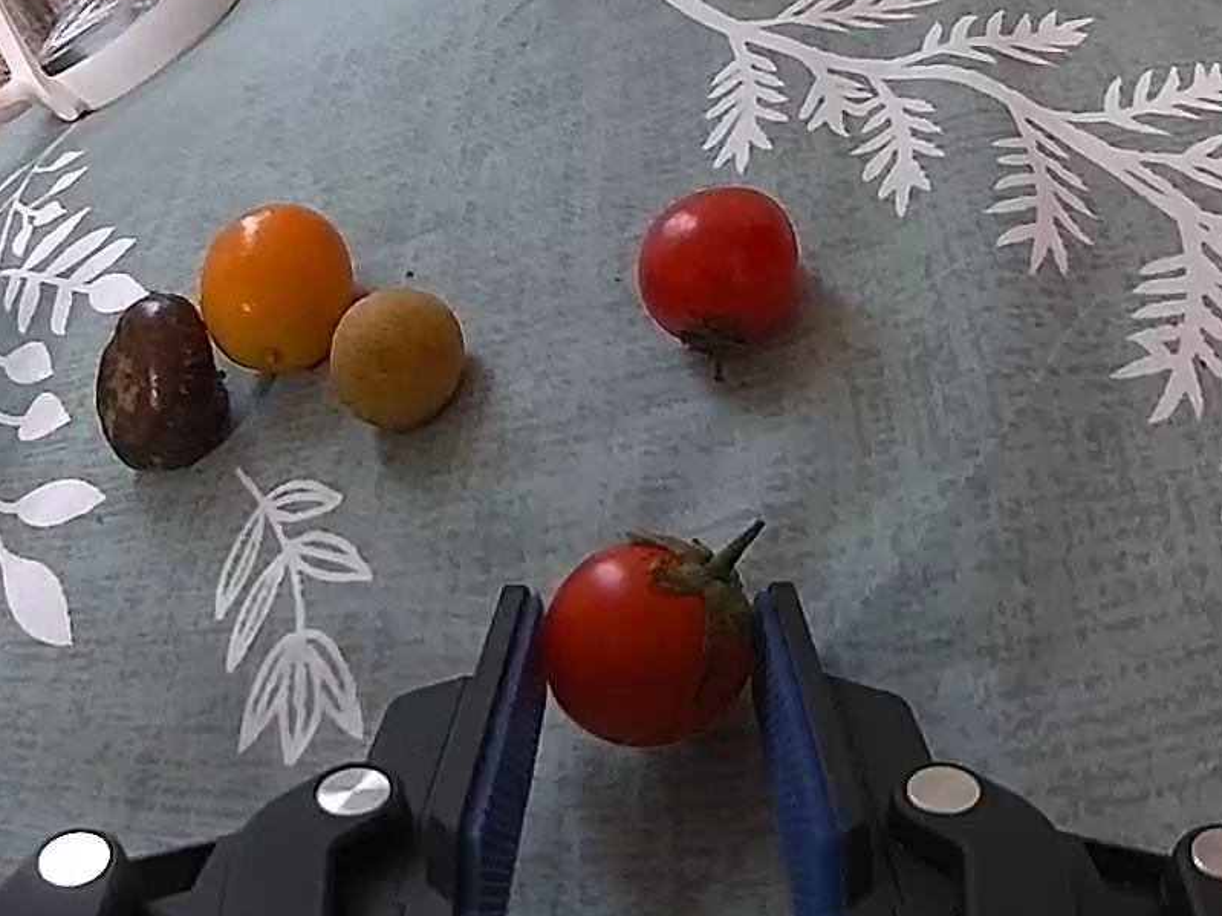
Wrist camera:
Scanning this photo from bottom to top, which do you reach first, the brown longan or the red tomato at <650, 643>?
the red tomato
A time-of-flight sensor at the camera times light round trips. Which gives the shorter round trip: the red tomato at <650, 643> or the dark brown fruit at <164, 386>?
the red tomato
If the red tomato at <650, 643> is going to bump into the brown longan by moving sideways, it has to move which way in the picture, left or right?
left
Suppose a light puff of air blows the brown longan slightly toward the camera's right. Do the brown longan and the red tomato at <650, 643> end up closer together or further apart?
closer together
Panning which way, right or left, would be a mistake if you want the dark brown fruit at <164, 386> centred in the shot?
right
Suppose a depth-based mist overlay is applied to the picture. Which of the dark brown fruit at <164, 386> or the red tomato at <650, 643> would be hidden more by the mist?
the dark brown fruit
